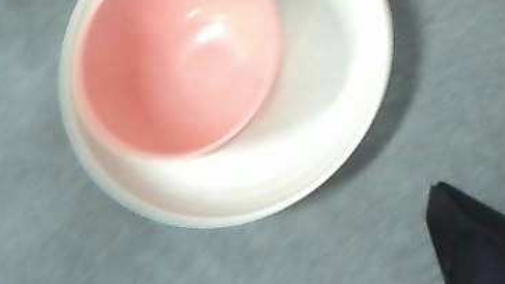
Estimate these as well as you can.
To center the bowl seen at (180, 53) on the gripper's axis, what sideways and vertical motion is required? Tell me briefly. Move 1.1 centimeters to the left and 6.8 centimeters down.
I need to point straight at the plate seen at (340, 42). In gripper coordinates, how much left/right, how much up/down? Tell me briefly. You'd move 8.0 centimeters to the right and 4.9 centimeters down.
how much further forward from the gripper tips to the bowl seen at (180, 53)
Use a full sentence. The bowl seen at (180, 53) lies ahead of the gripper tips, along the gripper axis, by 25.6 centimeters.
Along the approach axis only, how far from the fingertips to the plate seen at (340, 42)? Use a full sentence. Projected onto the approach axis, the distance from the fingertips to the plate seen at (340, 42) comes to 22.6 centimeters.
